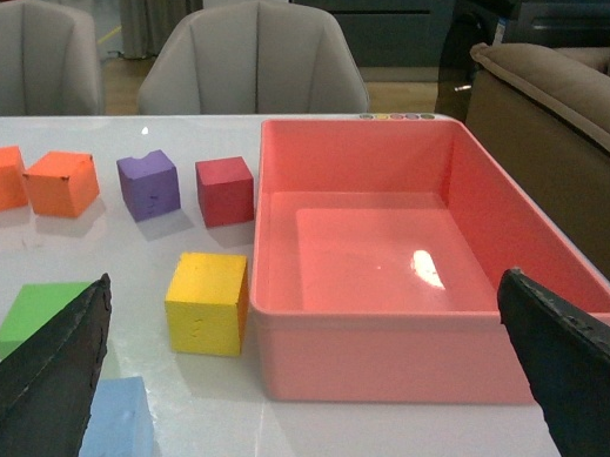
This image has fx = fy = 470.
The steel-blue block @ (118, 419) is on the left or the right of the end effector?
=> Left.
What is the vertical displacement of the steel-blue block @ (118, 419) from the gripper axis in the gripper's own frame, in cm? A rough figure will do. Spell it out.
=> Down twenty centimetres.
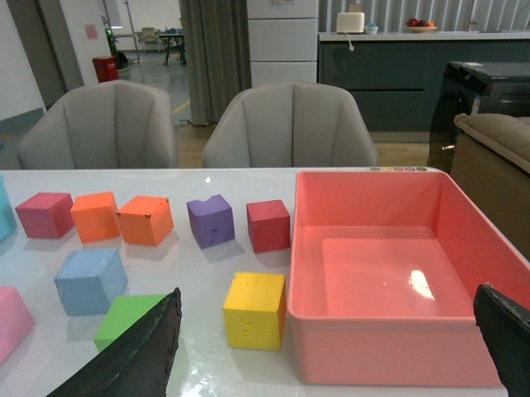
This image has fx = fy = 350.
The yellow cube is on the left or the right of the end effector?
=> Left.
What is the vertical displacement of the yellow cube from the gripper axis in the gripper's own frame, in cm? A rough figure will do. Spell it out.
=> Down twenty centimetres.
